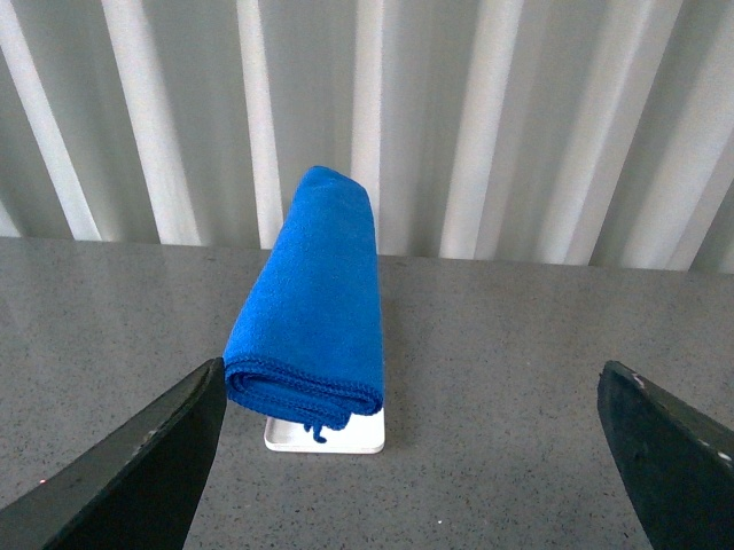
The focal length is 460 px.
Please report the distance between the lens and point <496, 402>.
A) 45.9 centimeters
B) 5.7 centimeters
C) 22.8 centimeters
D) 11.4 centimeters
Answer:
A) 45.9 centimeters
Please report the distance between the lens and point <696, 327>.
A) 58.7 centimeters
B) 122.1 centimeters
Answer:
A) 58.7 centimeters
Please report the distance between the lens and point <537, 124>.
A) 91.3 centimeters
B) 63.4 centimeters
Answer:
B) 63.4 centimeters
